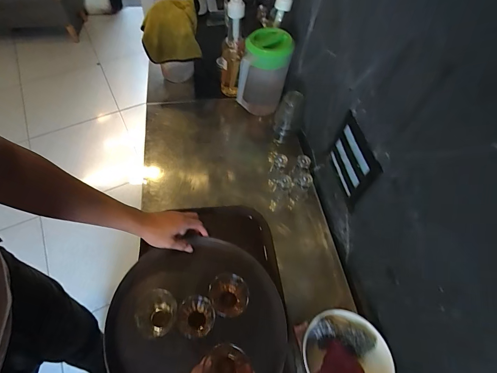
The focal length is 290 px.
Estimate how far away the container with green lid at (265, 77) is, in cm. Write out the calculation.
Edges: (274, 28), (253, 115)
Actual size ~ 26.3 cm
Size in pixels = sqrt((274 - 253)**2 + (115 - 28)**2) = 89 px
Depth = focal length * actual size / size in pixels = 290 * 26.3 / 89 = 85.7 cm
